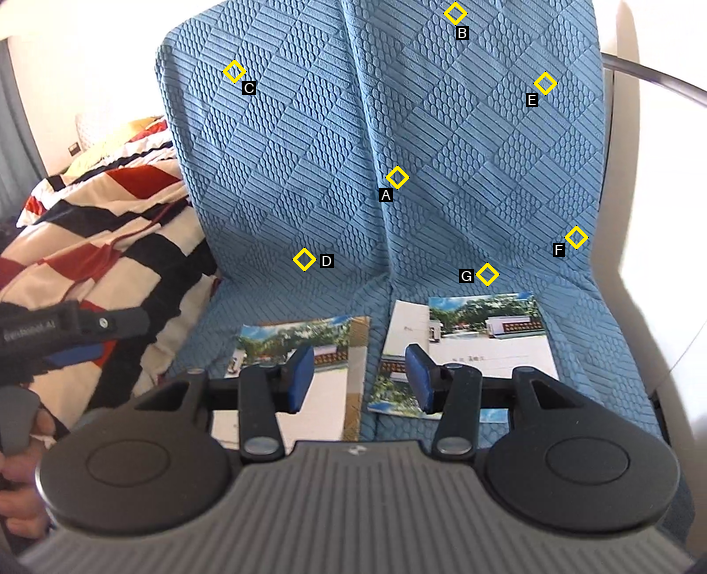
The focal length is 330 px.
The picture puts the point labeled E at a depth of 327mm.
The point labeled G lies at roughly 510mm from the camera.
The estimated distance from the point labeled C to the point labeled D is 362mm.
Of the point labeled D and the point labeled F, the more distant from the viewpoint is the point labeled D.
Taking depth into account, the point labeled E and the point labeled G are 312mm apart.
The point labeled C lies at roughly 403mm from the camera.
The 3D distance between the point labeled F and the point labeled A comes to 309mm.
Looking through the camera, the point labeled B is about 294mm away.
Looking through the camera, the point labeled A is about 449mm away.
